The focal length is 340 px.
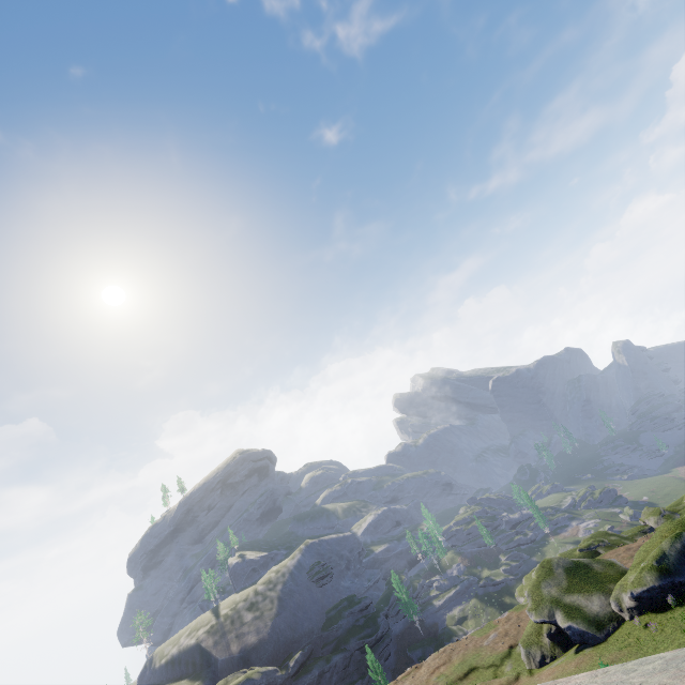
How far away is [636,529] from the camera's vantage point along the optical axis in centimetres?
5216

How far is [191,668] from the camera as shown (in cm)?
7900

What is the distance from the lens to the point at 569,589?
30625 millimetres

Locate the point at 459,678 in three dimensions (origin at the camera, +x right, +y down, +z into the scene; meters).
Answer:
(12.92, 36.98, 37.75)

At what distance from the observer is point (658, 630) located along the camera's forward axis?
2389cm

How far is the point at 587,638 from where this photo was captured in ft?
89.3

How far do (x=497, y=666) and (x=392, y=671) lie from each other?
2375 inches

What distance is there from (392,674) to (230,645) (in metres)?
38.0

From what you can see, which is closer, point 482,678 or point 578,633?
point 578,633

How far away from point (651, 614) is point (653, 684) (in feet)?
121

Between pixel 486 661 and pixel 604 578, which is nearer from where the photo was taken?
pixel 604 578

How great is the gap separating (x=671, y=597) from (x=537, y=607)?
10.1m

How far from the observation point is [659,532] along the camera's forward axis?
2850 centimetres

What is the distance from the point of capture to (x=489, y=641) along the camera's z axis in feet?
134

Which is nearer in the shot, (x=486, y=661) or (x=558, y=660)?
(x=558, y=660)

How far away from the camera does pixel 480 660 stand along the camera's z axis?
38.6 m

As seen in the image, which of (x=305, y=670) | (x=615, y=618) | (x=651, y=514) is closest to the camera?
(x=615, y=618)

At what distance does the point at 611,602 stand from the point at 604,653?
3.99 meters

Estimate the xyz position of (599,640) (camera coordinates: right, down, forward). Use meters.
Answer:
(20.01, 23.17, 26.62)

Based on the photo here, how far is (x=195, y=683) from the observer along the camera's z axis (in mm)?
73625

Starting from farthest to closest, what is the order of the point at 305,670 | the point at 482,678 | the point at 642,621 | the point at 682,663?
the point at 305,670, the point at 482,678, the point at 642,621, the point at 682,663

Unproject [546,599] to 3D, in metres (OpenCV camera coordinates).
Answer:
(18.23, 23.02, 30.62)

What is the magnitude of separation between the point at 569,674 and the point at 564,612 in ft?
14.0
